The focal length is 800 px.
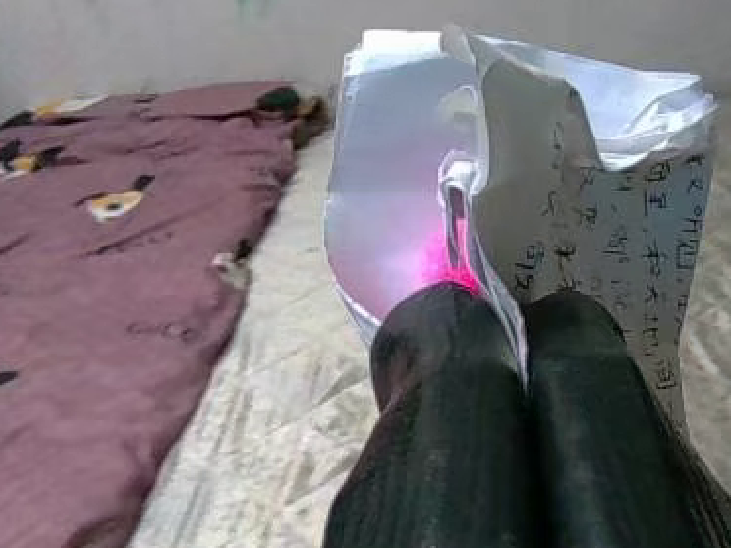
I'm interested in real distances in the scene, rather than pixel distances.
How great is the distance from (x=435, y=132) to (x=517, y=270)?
0.02 metres

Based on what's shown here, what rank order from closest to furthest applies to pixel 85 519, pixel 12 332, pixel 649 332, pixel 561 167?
pixel 561 167 < pixel 649 332 < pixel 85 519 < pixel 12 332

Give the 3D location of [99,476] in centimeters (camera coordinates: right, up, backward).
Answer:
(-21.7, -16.6, -67.3)

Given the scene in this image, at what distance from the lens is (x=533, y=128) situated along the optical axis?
0.11 m

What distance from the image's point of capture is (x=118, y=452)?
0.70 m

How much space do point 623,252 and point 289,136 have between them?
1.23m

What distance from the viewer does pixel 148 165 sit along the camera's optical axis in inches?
50.12

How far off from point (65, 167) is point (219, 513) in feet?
2.72

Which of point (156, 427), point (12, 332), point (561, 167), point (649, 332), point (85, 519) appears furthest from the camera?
point (12, 332)

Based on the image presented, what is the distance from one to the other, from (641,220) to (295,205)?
105.8 cm

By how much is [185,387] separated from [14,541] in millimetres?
213

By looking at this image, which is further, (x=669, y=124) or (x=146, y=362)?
(x=146, y=362)

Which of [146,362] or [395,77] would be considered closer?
[395,77]

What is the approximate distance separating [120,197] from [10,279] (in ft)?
0.71

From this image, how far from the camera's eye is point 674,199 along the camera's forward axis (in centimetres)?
12.8

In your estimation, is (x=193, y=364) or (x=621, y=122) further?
(x=193, y=364)

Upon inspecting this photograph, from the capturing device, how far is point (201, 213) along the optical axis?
3.627ft

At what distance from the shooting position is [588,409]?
0.07 m

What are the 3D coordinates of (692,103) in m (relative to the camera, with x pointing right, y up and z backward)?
(0.052, 0.027, -0.124)

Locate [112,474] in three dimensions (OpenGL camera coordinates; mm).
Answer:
(-206, -165, -674)

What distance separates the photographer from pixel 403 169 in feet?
0.39

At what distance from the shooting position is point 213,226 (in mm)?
1064

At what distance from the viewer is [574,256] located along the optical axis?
0.395 feet
